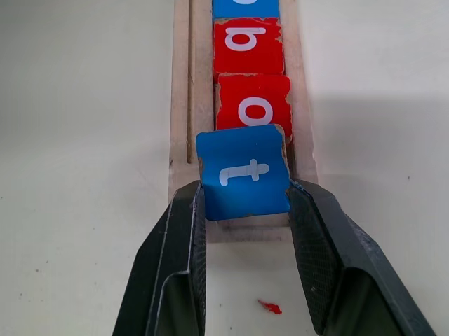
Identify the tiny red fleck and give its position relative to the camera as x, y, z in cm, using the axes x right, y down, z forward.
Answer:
[1.9, 5.0, 9.8]
